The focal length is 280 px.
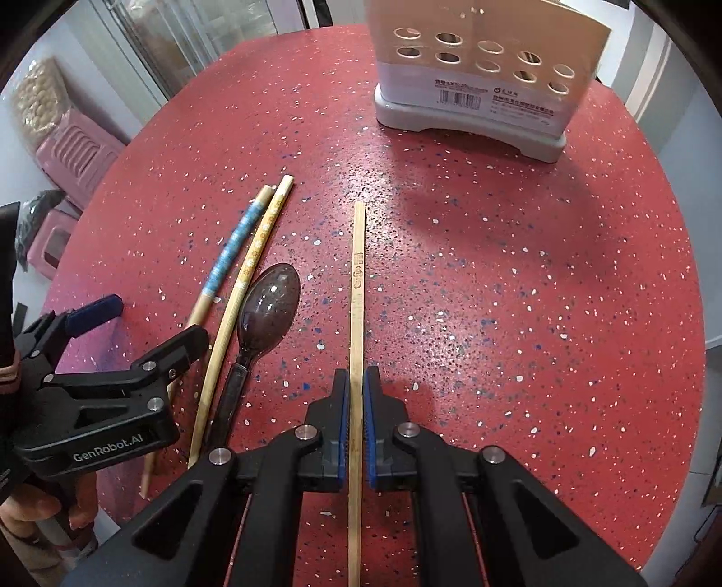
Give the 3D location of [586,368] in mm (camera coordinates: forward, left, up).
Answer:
(111, -129, -33)

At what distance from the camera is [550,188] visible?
5.73 inches

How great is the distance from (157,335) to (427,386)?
0.561 feet

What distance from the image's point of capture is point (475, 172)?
0.511ft

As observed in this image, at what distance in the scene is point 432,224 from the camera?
14.8 centimetres

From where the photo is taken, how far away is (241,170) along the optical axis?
0.186 m

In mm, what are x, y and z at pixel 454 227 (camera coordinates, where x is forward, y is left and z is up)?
(146, -57, 46)

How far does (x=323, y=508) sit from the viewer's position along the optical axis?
0.369 ft

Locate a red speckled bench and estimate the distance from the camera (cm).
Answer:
[542, 294], 12.7 cm

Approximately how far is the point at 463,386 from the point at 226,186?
0.681ft

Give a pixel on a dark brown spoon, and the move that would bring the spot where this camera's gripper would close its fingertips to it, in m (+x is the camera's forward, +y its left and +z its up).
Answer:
[266,312], offset (0.010, 0.046, 0.035)

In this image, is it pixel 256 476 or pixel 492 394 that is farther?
pixel 492 394

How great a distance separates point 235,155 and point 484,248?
0.205m

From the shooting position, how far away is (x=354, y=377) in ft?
0.421

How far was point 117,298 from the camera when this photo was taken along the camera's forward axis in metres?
0.158

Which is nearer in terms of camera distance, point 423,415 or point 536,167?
point 423,415

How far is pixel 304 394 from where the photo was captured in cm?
13.1

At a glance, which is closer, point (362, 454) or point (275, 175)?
point (362, 454)

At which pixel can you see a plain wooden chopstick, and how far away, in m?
(358,289), 0.141 m

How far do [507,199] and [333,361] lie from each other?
144mm

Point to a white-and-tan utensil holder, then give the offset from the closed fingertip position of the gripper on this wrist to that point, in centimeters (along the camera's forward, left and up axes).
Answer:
(479, 86), offset (-1.0, -7.8, 17.6)
